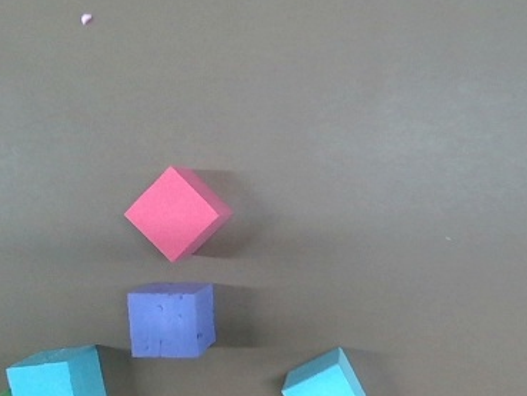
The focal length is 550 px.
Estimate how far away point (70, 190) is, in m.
0.53
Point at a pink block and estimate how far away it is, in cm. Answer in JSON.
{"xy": [179, 212], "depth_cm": 47.7}
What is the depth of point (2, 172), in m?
0.53
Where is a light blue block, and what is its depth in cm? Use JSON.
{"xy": [54, 385], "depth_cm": 50.3}
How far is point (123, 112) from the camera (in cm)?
52.2
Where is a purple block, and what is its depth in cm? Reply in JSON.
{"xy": [173, 320], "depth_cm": 49.1}
